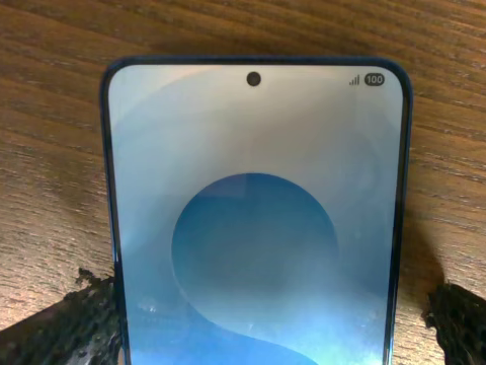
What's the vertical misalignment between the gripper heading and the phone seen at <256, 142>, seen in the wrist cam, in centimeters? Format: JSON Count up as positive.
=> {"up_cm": 4.7}
